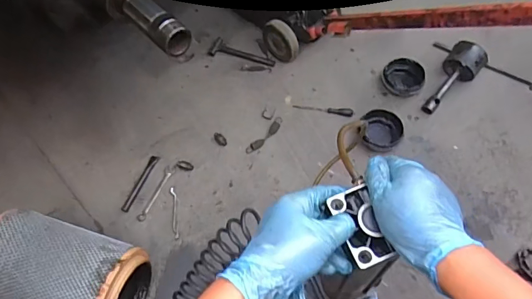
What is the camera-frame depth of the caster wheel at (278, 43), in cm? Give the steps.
Edge pixels: (281, 20), (281, 61)
Real span across the view ≈ 16.8 cm
Apparent span = 61 - 20 = 41 px
Focal length ≈ 420 px
Distance = focal length × real span / apparent span = 420 × 16.8 / 41 = 172.1 cm
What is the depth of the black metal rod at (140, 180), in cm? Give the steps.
Edge pixels: (156, 156), (123, 211)
Real span across the view ≈ 23.2 cm
Apparent span = √((156 - 123)² + (211 - 156)²) = 64 px
Distance = focal length × real span / apparent span = 420 × 23.2 / 64 = 152.2 cm
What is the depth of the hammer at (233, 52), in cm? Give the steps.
Edge pixels: (208, 50), (275, 62)
Real span across the view ≈ 28.7 cm
Apparent span = √((275 - 208)² + (62 - 50)²) = 68 px
Distance = focal length × real span / apparent span = 420 × 28.7 / 68 = 177.3 cm
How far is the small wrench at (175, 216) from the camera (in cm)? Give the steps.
Edge pixels: (172, 186), (176, 240)
Real span across the view ≈ 18.5 cm
Apparent span = √((176 - 172)² + (240 - 186)²) = 54 px
Distance = focal length × real span / apparent span = 420 × 18.5 / 54 = 143.9 cm
